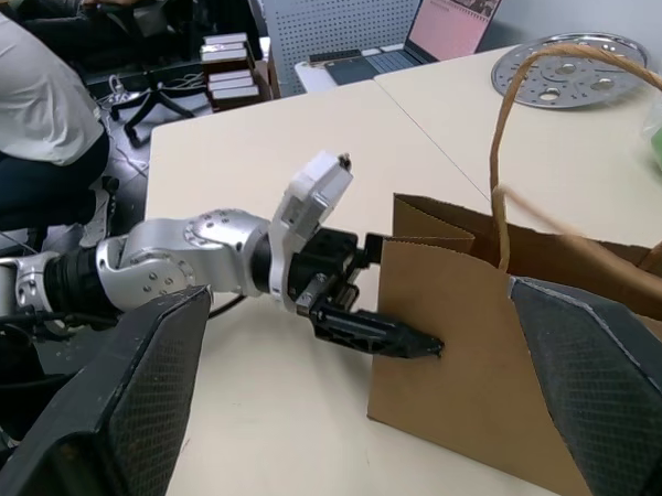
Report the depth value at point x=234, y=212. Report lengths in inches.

12.7 in

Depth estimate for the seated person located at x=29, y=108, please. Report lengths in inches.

38.0 in

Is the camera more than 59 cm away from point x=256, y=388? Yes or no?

no

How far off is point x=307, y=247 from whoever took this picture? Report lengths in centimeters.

29.2 cm

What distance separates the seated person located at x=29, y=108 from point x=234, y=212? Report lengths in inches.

37.1 in

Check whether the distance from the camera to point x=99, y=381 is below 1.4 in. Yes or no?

no

